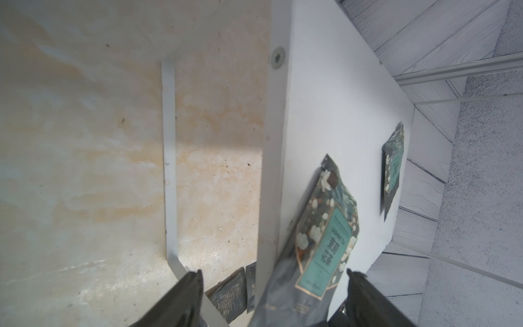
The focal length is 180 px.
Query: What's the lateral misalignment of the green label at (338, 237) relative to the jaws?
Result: right 4.2 cm
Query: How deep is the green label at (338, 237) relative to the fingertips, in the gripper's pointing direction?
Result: 1.9 cm
